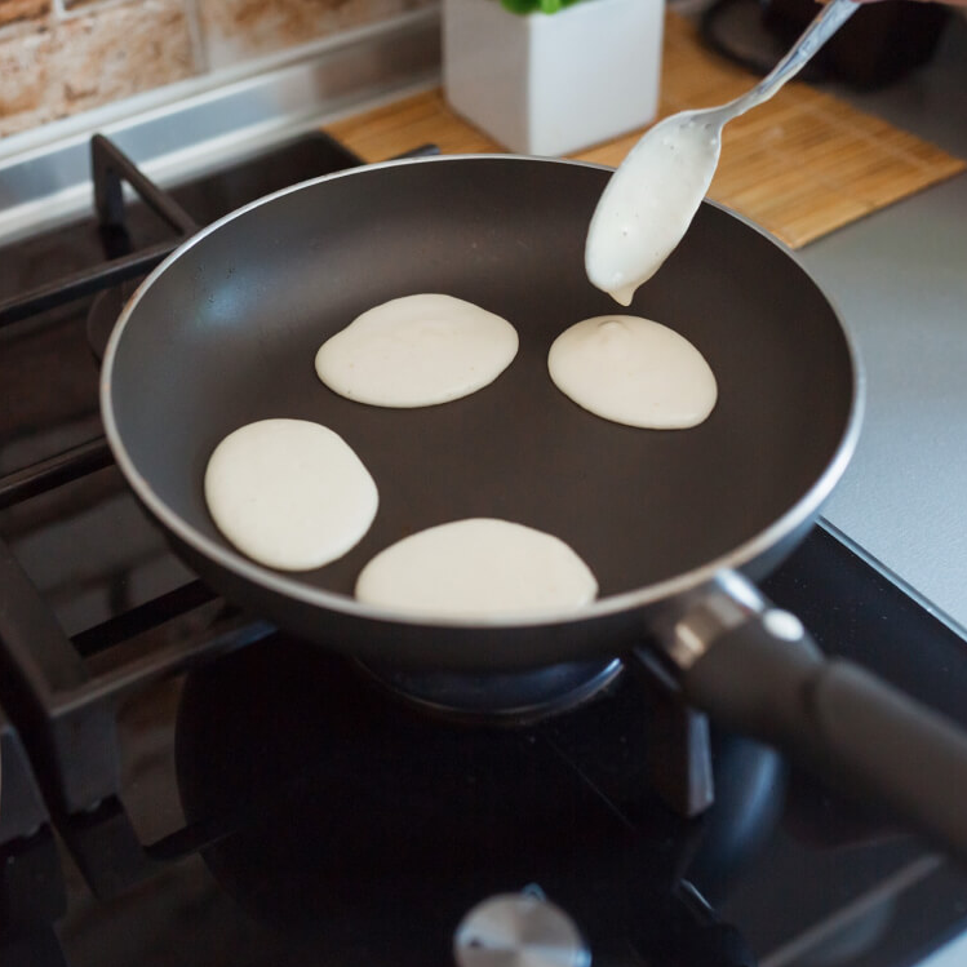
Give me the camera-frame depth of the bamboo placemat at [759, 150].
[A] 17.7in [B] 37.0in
[B]
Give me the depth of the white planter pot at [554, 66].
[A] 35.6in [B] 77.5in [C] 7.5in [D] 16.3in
[A]
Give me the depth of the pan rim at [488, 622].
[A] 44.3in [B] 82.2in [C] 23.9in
[C]
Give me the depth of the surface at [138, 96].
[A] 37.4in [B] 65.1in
[A]
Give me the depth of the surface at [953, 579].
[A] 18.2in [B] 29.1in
[B]
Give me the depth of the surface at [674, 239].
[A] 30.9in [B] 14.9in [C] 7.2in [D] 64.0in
[A]
